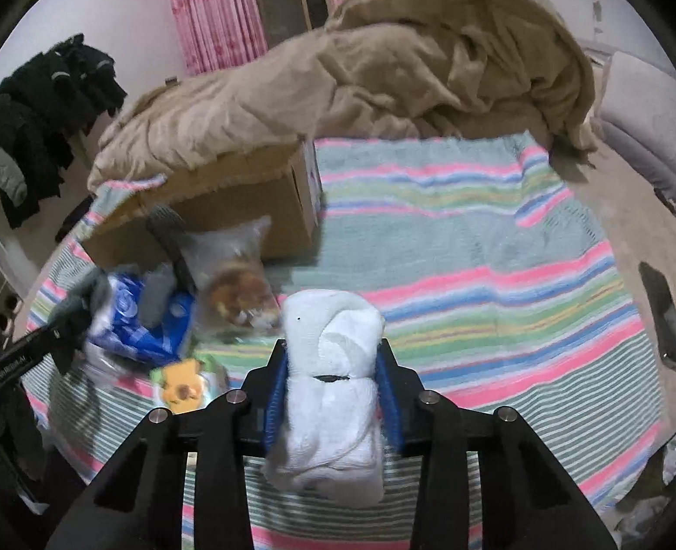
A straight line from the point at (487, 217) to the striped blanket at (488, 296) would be 110 mm long.
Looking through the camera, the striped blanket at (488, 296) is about 162 mm away.
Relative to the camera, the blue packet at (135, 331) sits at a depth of 136 mm.
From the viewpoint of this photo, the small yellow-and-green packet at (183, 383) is 125 mm away.
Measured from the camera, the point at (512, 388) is 134 mm away.
